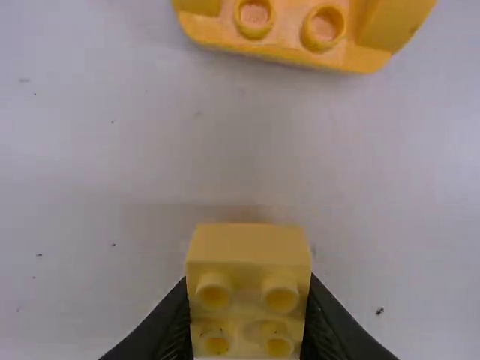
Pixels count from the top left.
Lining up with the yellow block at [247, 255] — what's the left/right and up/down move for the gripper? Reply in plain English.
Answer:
The gripper is lined up with the yellow block at [247, 255] once it moves 0.0 cm left and 2.2 cm up.
